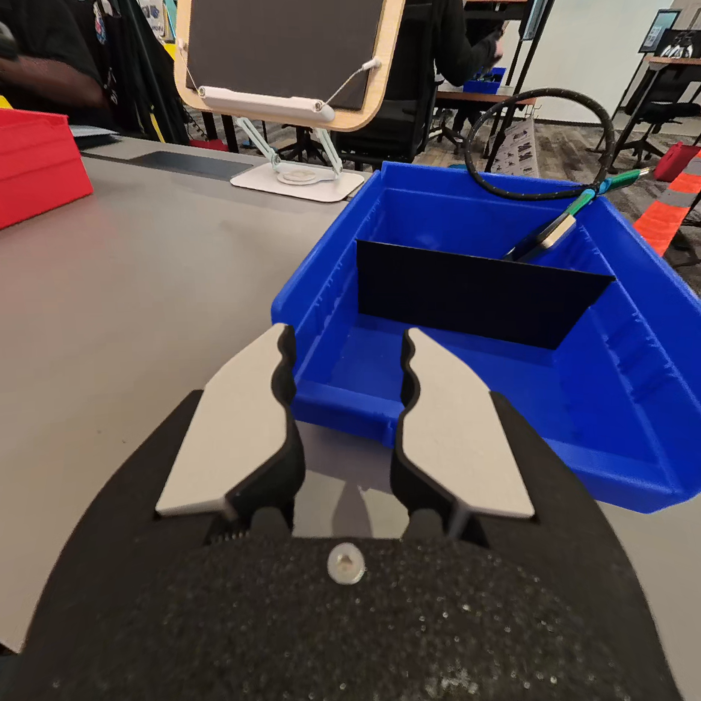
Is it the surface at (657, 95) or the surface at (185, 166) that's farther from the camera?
The surface at (657, 95).
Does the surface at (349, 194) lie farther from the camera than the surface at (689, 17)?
No.
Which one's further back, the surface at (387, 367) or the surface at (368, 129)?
The surface at (368, 129).
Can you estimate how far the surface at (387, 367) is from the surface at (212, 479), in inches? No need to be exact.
Around 8 inches.
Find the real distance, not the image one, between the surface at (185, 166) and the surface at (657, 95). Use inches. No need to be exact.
Around 184 inches.
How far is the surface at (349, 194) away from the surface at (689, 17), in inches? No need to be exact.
Around 271 inches.
